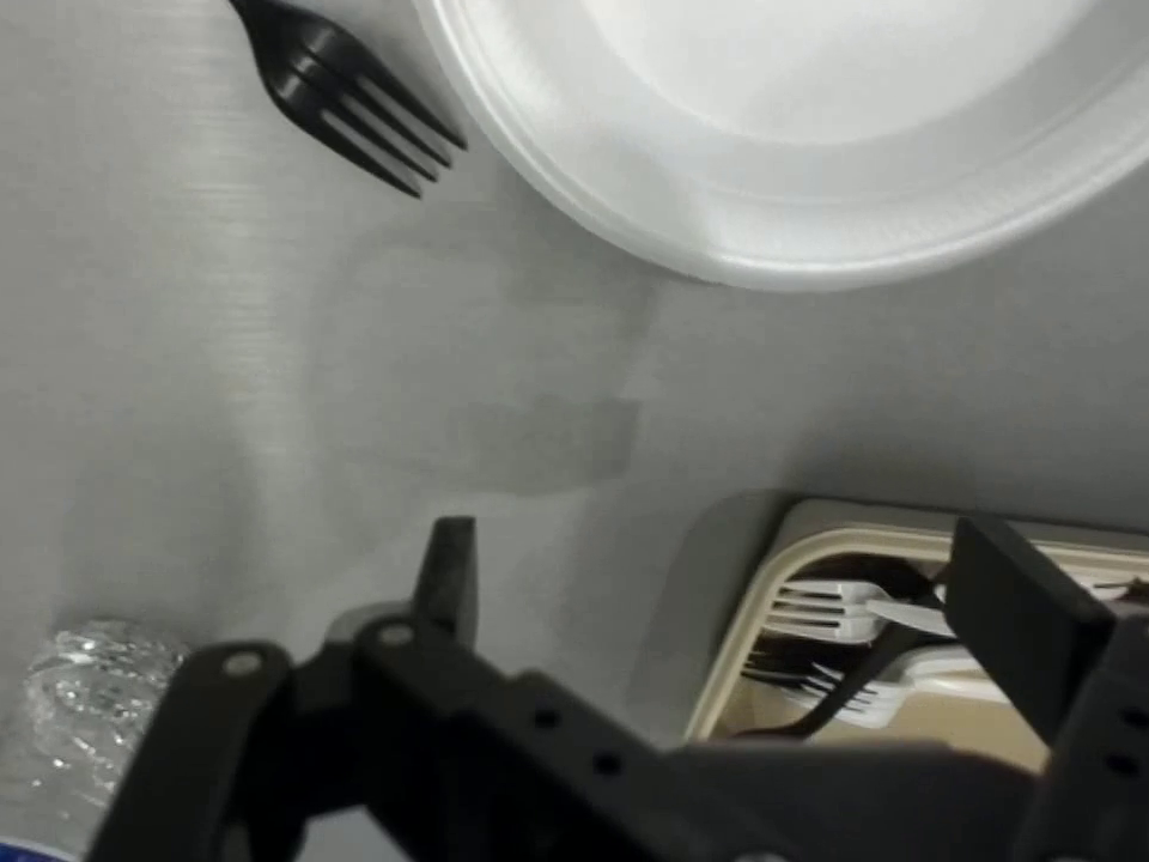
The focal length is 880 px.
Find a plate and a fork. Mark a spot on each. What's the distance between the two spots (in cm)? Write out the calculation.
Plate: at (803, 145), depth ≈ 25.2 cm
Fork: at (320, 67), depth ≈ 23.5 cm
Gap across the image ≈ 13.6 cm
Depth gap = 25.2 − 23.5 = 1.7 cm
Straight-line distance = √(gap across the image² + depth gap²) = √(13.6² + 1.7²) = 13.7 cm
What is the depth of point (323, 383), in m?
0.300
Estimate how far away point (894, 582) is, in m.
0.333
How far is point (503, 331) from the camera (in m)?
0.289
